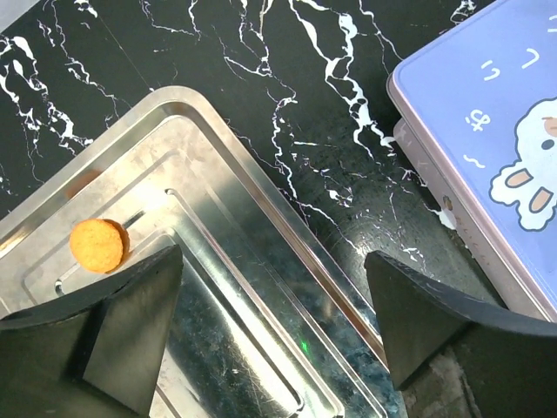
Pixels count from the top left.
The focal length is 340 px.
If the robot picked up the round cookie, it would carry it to the tin lid by moving it to the right in the frame.
To get the tray near (270, 324) to the position of the round cookie near (96, 239), move it in camera terms 0.138 m to the left, 0.064 m up and 0.006 m forward.
For the round cookie versus the tin lid in the camera frame, the vertical direction is down.
